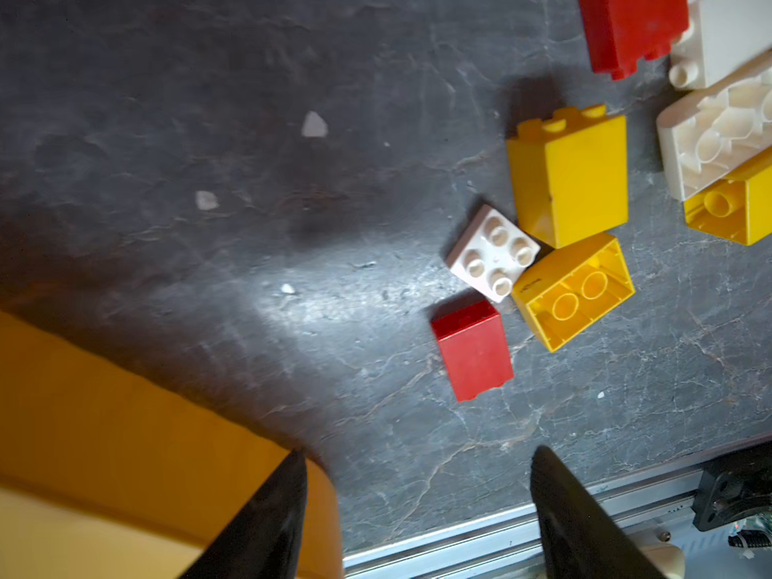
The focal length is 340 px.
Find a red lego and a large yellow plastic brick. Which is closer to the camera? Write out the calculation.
Red lego: pixel (471, 342), depth ≈ 16.0 cm
Large yellow plastic brick: pixel (566, 154), depth ≈ 12.0 cm
Comparison: 12.0 < 16.0
Closer: large yellow plastic brick
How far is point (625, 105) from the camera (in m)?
0.152
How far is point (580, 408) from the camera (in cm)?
21.5
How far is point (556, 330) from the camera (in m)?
0.160
